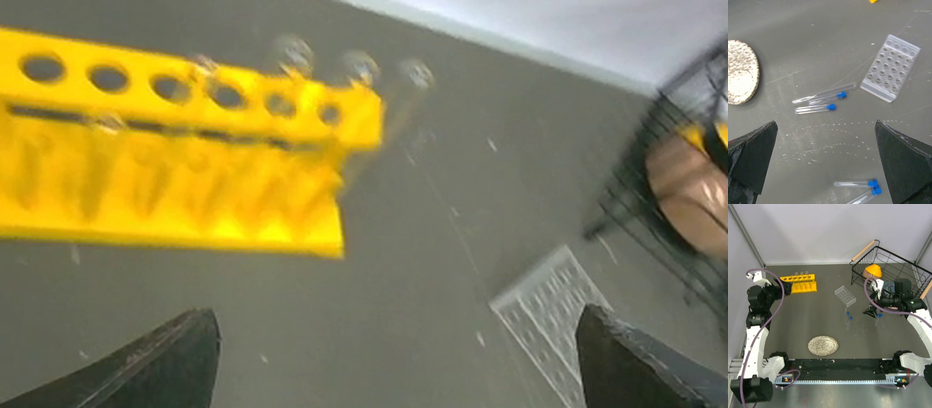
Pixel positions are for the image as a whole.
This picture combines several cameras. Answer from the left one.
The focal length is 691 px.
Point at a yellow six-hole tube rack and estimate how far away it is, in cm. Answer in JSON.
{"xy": [152, 148], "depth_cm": 42.9}
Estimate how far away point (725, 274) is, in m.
0.684
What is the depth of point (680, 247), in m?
0.670
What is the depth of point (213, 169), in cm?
43.3
